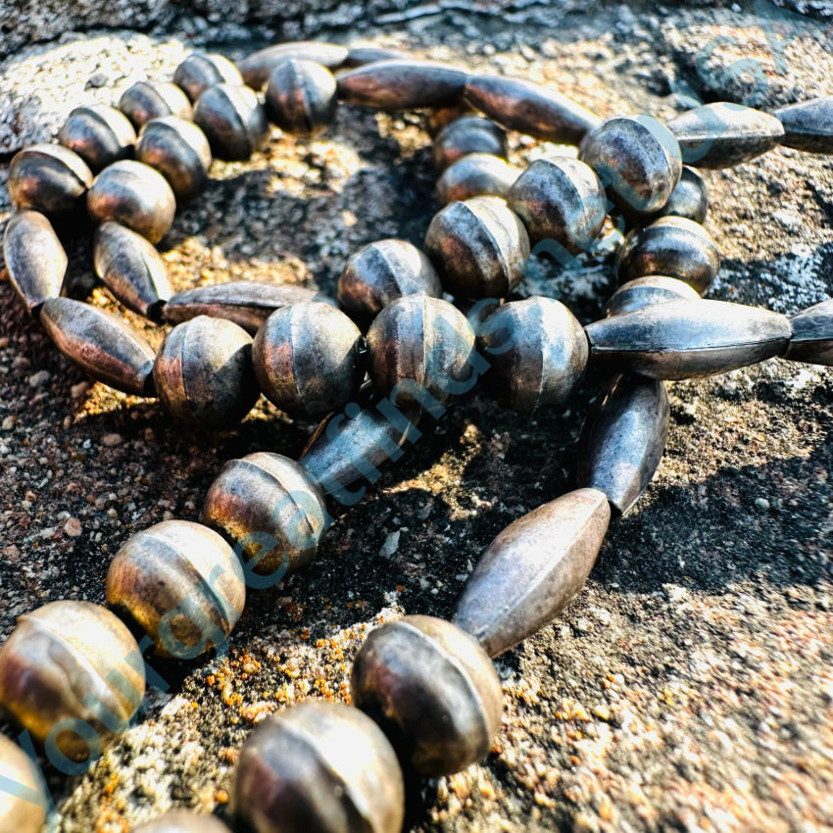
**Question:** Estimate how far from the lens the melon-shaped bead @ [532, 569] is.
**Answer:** ~3.0 inches

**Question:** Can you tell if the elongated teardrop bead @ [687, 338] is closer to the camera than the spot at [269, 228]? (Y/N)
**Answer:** Y

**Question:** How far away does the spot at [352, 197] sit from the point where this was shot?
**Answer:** ~4.3 inches

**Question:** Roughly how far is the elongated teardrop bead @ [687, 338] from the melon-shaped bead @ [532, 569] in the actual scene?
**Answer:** ~0.8 inches

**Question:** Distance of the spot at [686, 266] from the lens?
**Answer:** ~3.7 inches

